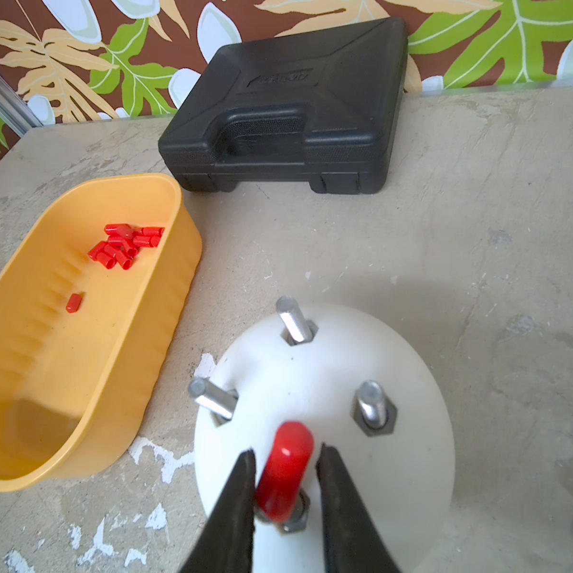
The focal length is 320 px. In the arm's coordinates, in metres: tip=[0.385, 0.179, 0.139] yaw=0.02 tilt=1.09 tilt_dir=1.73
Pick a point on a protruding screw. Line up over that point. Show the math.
Protruding screw: pixel (286, 307)
Going straight down, the gripper lands at: (288, 469)
Offset right in the image ≈ 0.001 m
Offset up in the image ≈ 0.047 m
Image right, in the arm's axes = (cos(yaw), sin(yaw)) = (cos(0.02), sin(0.02)) = (1.000, 0.020)
Image up, in the arm's axes = (-sin(yaw), cos(yaw)) = (-0.020, 1.000)
Move = offset right × image right + offset up × image up = 0.001 × (1.000, 0.020) + 0.047 × (-0.020, 1.000) = (0.000, 0.047) m
Goal = tip + move = (0.385, 0.179) + (0.000, 0.047) = (0.385, 0.226) m
Distance to move = √(0.000² + 0.047²) = 0.047 m
Already lined up (within 0.02 m)? 0.047 ≥ 0.02, so no
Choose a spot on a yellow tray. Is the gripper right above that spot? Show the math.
Yellow tray: pixel (31, 404)
Going straight down, the gripper lands at: (288, 469)
Offset right in the image ≈ -0.268 m
Offset up in the image ≈ 0.067 m
Image right, in the arm's axes = (cos(yaw), sin(yaw)) = (cos(0.02), sin(0.02)) = (1.000, 0.020)
Image up, in the arm's axes = (-sin(yaw), cos(yaw)) = (-0.020, 1.000)
Move = offset right × image right + offset up × image up = -0.268 × (1.000, 0.020) + 0.067 × (-0.020, 1.000) = (-0.269, 0.062) m
Goal = tip + move = (0.385, 0.179) + (-0.269, 0.062) = (0.116, 0.241) m
Distance to move = √((-0.269)² + 0.062²) = 0.276 m
Lined up (within 0.02 m)? 0.276 ≥ 0.02, so no
